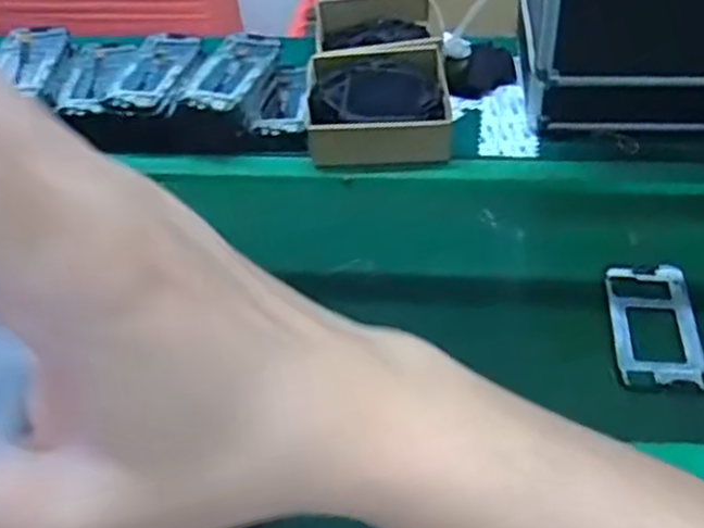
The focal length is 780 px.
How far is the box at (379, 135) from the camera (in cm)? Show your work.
Edge pixels: (307, 105), (451, 105)
Actual span ≈ 17.4 cm
Span in the image = 451 - 307 = 144 px
Distance from the camera = focal length × actual span / span in the image = 780 × 17.4 / 144 = 94.2 cm
